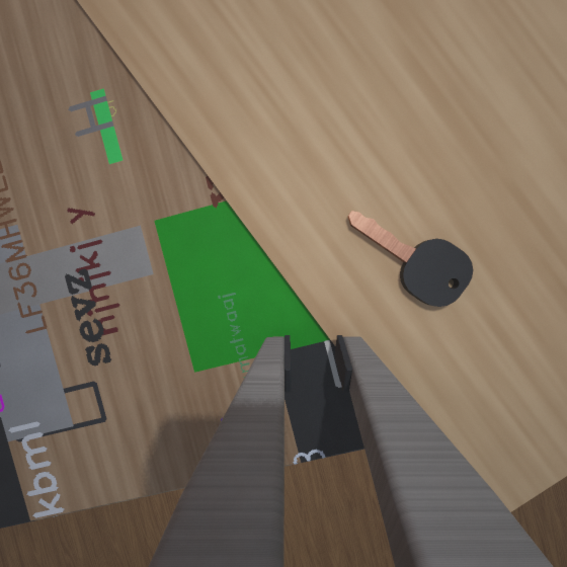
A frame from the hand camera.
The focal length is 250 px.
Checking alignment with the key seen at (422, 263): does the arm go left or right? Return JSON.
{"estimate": "right"}
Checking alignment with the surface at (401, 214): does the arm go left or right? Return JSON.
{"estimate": "right"}
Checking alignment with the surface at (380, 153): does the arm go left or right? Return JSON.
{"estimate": "right"}
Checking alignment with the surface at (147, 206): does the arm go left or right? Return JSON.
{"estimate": "left"}
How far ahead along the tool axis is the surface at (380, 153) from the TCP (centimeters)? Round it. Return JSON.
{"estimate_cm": 3}
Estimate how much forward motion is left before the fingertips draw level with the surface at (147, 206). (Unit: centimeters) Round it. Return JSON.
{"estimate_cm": 3}
